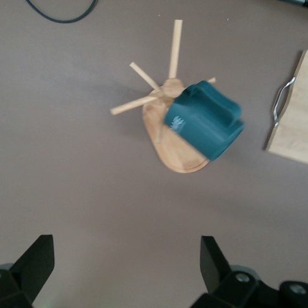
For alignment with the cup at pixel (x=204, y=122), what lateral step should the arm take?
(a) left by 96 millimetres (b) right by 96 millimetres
(b)
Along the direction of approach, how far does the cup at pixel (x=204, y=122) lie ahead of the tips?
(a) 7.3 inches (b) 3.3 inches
(a)
